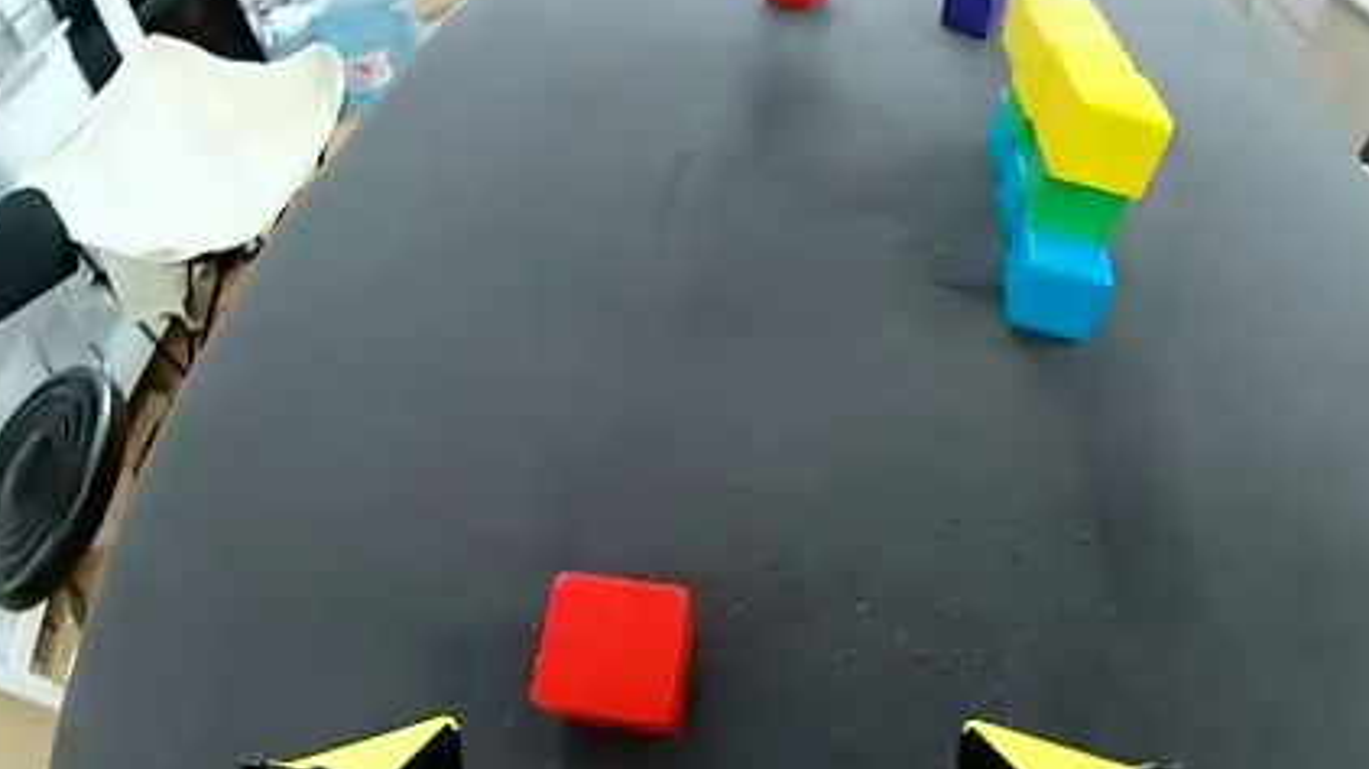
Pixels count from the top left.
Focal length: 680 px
Q: Camera stays still; the purple cube at x=974, y=4 moves. Right or left to be horizontally centred?
A. left
B. right
A: A
Q: Given the red cube at x=621, y=637, is the purple cube at x=974, y=4 left or right of it in the image?
A. left
B. right
A: B
Q: How does the purple cube at x=974, y=4 compare with the red cube at x=621, y=637 in distance from the camera? Select farther or closer.
A. farther
B. closer
A: A
Q: where is the yellow cube at x=1098, y=111 relative to the red cube at x=621, y=637 in camera left/right, up/down, forward/back terms?
A. right by 12 centimeters; down by 13 centimeters; back by 0 centimeters
B. right by 12 centimeters; up by 13 centimeters; back by 0 centimeters
C. left by 12 centimeters; up by 13 centimeters; back by 0 centimeters
D. left by 12 centimeters; down by 13 centimeters; back by 0 centimeters
A: B
Q: Which is true of the purple cube at x=974, y=4 compared with the blue cube at x=1059, y=280: it is farther from the camera, or it is closer to the camera?
A. closer
B. farther
A: B
Q: Is the red cube at x=621, y=637 positioned on the right or on the left of the blue cube at x=1059, y=280, as seen in the image?
A. right
B. left
A: B
